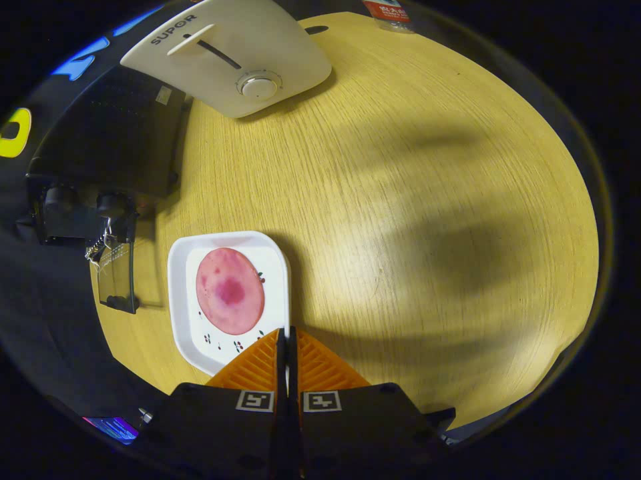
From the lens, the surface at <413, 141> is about 5.4 in away.
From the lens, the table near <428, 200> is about 5.1 in away.
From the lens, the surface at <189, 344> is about 6.7 in away.
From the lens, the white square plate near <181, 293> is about 7.1 in away.
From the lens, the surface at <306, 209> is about 6.2 in away.
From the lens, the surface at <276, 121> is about 7.0 in away.
